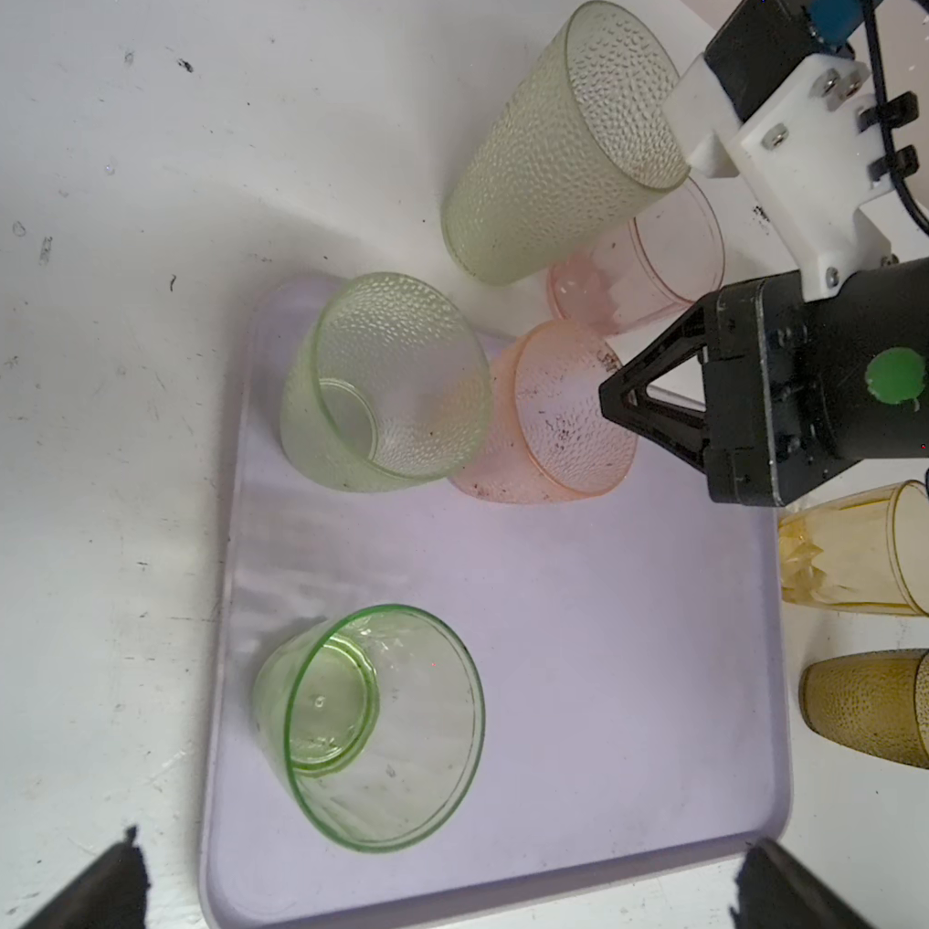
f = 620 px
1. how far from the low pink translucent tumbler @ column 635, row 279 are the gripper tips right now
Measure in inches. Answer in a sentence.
The straight-line distance between the gripper tips and the low pink translucent tumbler @ column 635, row 279 is 12 inches.
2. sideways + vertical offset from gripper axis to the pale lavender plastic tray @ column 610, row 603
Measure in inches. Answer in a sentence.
To line the gripper up with the pale lavender plastic tray @ column 610, row 603 in its own frame, it should move 4 inches right and 5 inches down.
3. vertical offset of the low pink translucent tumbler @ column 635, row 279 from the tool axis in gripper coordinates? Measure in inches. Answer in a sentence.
For the arm to point straight at the low pink translucent tumbler @ column 635, row 279, its up/down shift in the tool frame is 2 inches up.
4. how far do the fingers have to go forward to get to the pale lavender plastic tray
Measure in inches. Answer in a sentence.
Counting only the direction the gripper points, the pale lavender plastic tray is ahead of the jaw tips by 10 inches.
